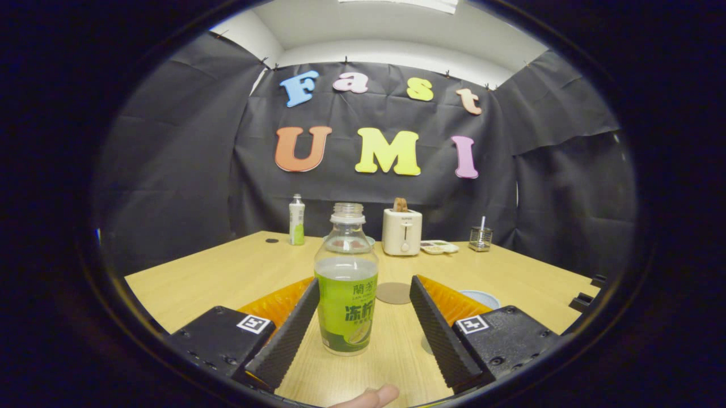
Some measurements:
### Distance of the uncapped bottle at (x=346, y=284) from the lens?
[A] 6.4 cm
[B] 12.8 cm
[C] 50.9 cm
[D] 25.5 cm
[B]

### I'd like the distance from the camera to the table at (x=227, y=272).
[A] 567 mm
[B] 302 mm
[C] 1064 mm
[B]

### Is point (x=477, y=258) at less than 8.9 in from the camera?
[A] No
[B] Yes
[A]

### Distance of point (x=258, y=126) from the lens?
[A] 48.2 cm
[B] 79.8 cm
[B]

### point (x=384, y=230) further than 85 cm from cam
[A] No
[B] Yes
[A]

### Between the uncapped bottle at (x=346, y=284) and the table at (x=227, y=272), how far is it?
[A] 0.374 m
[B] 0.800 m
[A]

